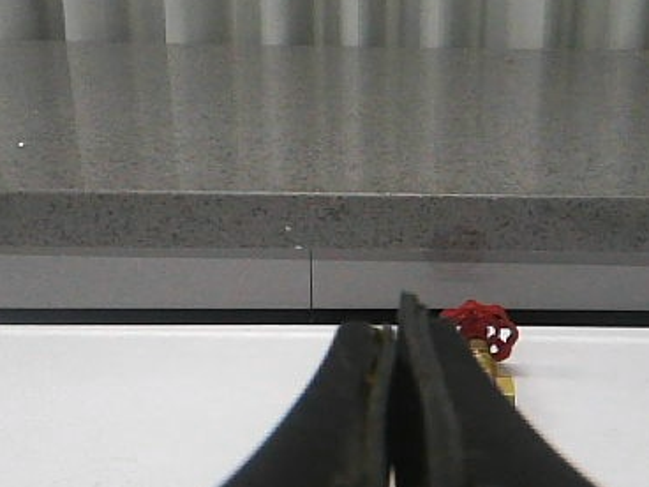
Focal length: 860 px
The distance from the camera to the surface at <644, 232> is 55 centimeters.
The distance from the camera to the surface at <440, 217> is 56 centimeters.
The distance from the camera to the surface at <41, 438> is 50 centimeters.
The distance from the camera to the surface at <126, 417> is 51 centimeters.
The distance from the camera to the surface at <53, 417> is 52 centimeters.
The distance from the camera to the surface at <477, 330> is 52 centimeters.
